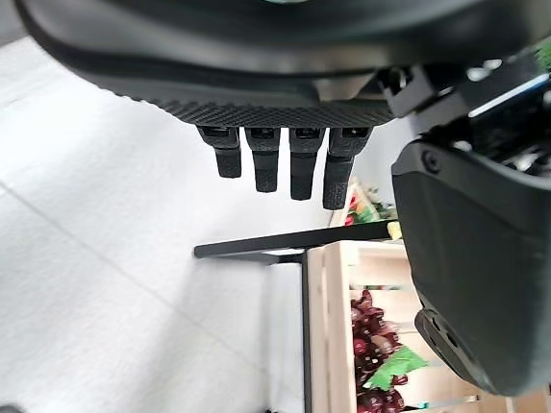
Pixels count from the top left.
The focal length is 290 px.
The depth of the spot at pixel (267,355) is 77.7 cm.
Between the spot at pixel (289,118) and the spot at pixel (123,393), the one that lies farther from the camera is the spot at pixel (123,393).
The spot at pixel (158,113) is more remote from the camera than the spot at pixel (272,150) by 52.0 cm.
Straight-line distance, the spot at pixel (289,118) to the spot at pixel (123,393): 59.9 cm.
